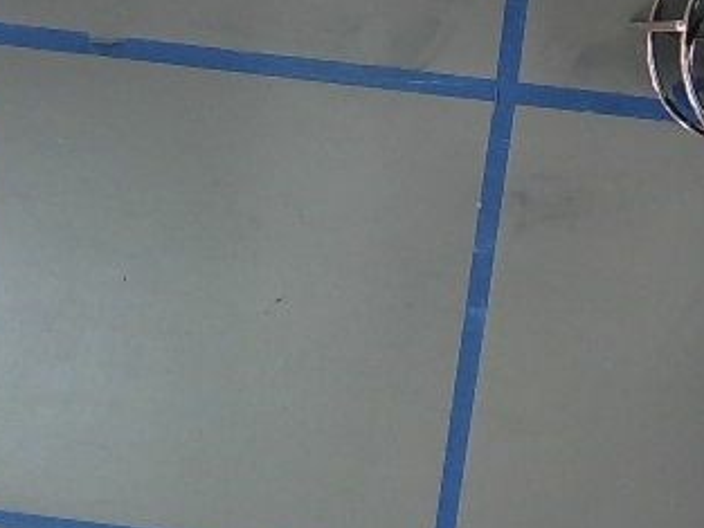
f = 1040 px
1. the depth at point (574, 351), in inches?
19.2 in
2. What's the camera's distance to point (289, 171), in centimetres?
48.0 cm
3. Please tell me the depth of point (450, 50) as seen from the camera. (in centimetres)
45.8 cm
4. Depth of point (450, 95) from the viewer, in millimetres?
463 mm
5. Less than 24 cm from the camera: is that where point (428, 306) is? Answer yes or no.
no
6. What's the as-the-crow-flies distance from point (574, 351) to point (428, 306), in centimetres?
7.2 cm
